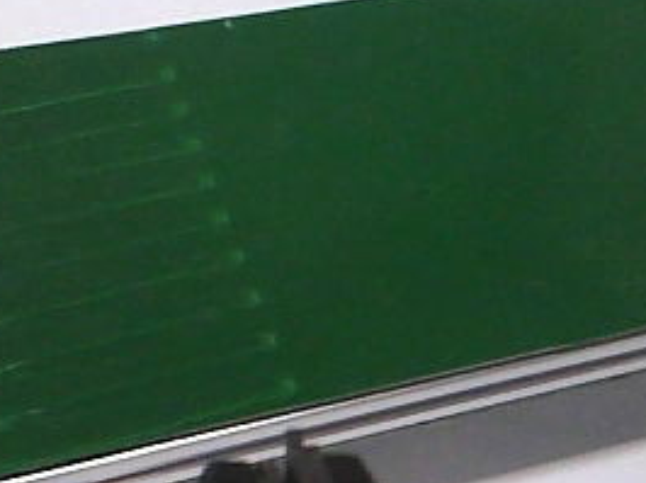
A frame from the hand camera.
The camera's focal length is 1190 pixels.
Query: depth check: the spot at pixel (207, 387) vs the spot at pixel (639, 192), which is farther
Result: spot at pixel (639, 192)
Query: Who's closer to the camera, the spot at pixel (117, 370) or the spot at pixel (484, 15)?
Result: spot at pixel (117, 370)
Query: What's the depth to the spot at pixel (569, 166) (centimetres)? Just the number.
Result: 37.2
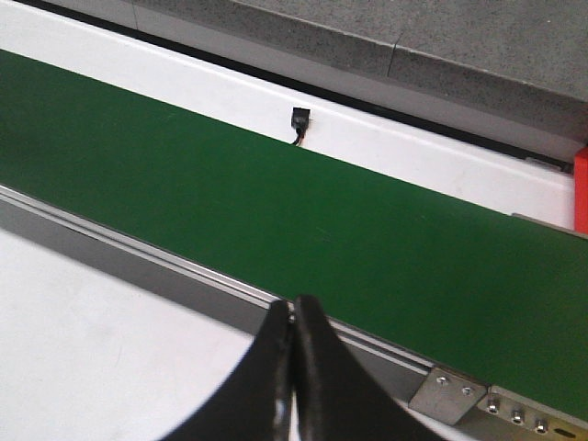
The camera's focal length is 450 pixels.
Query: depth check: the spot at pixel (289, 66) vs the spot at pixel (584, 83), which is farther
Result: spot at pixel (289, 66)
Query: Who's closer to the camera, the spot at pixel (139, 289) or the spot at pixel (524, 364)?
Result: spot at pixel (524, 364)
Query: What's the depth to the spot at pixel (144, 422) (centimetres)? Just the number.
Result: 31.0
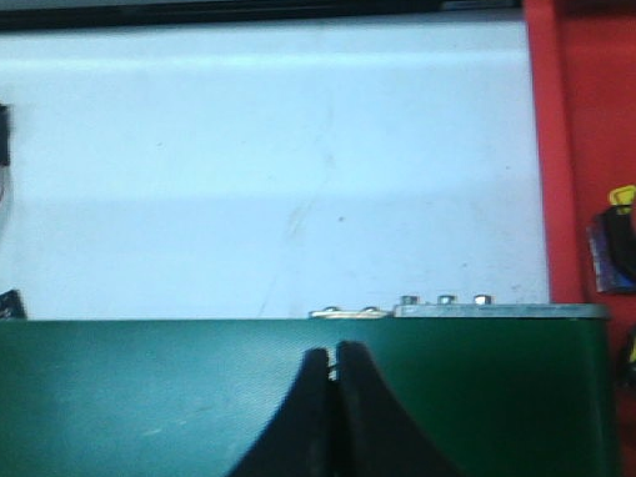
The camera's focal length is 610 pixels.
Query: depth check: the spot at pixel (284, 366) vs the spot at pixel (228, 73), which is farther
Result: spot at pixel (228, 73)
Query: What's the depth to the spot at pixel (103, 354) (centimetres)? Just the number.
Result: 24.1
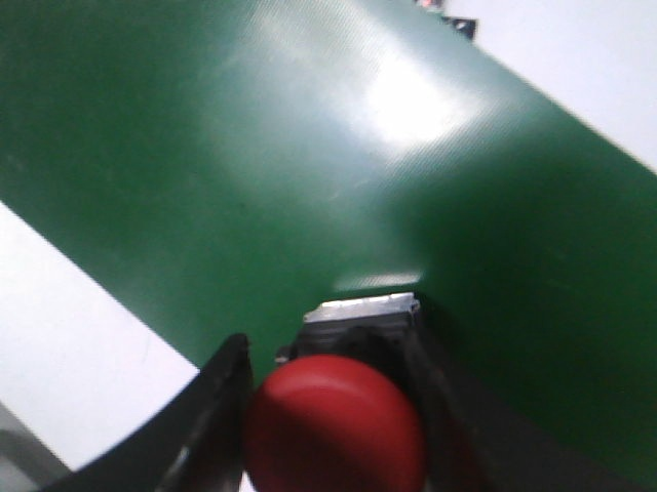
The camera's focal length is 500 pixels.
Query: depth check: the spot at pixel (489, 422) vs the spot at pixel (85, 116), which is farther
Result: spot at pixel (85, 116)
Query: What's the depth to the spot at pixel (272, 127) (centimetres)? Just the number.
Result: 17.8
